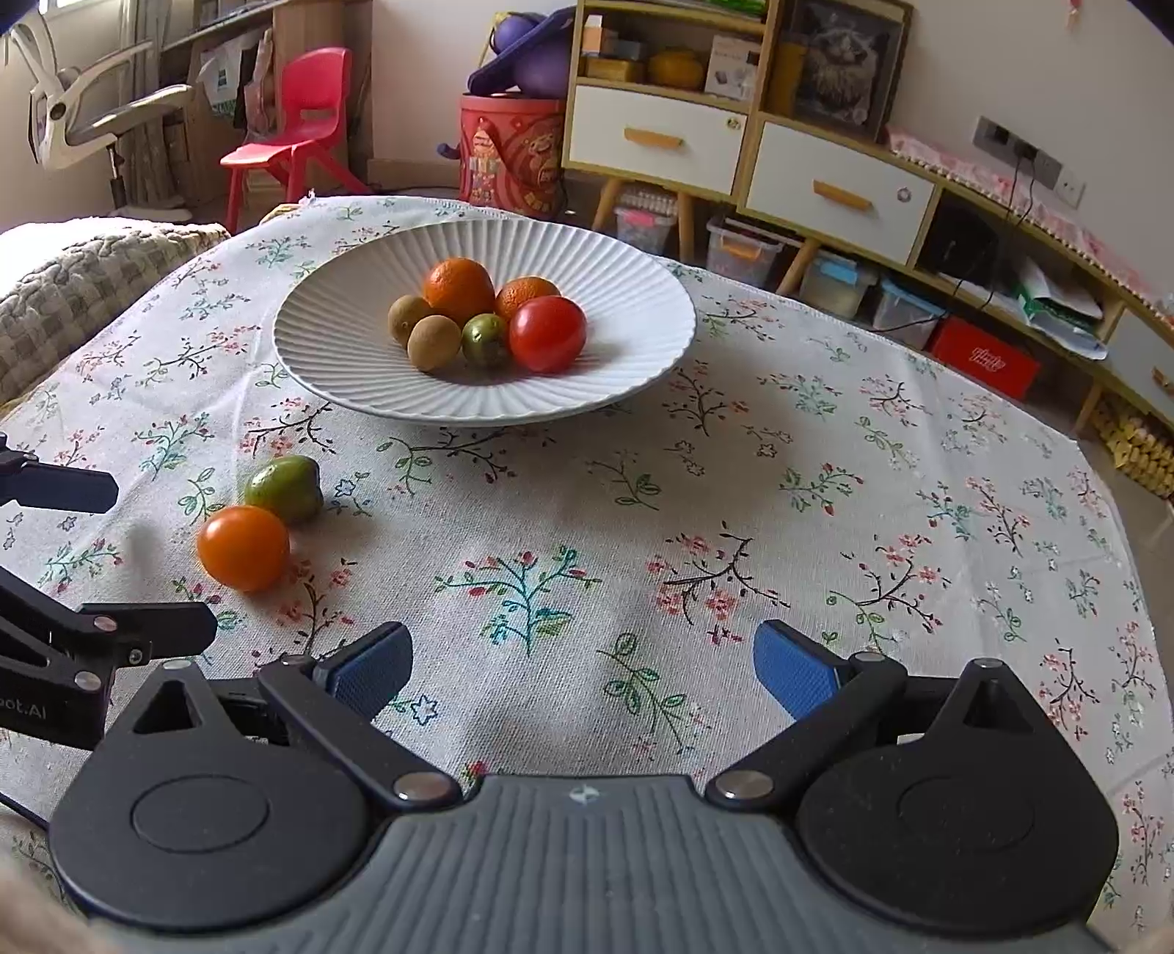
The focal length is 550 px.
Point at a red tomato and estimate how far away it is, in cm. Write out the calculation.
Position in the image: (547, 332)
Endpoints: (507, 341), (587, 329)
Size in pixels = √((587 − 507)² + (341 − 329)²) = 81 px
Physical size ≈ 3.7 cm
Depth = focal length × physical size / size in pixels = 550 × 3.7 / 81 = 25.1 cm
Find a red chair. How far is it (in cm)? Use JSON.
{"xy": [309, 118], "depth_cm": 107.8}
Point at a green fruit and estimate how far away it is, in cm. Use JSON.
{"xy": [283, 489], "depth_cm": 18.2}
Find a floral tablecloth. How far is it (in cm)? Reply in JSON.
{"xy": [881, 478], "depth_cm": 25.7}
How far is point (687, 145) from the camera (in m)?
0.91
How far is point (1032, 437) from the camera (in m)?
0.32
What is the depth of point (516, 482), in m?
0.22
